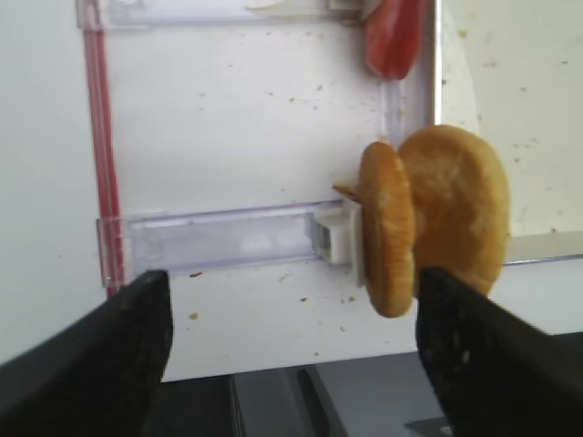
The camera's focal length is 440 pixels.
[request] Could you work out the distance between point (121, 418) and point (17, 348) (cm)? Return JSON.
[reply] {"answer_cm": 21.0}
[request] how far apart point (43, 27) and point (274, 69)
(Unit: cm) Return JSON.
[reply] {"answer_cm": 12.4}
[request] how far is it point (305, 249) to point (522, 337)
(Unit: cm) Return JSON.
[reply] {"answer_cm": 19.3}
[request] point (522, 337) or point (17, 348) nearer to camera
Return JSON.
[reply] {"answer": "point (522, 337)"}
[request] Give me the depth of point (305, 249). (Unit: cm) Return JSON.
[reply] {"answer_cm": 27.1}
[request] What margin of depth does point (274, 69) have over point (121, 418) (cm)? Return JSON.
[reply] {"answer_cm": 16.7}
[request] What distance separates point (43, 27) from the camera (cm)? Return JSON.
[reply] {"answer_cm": 23.8}
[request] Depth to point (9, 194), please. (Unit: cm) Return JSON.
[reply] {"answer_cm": 24.6}
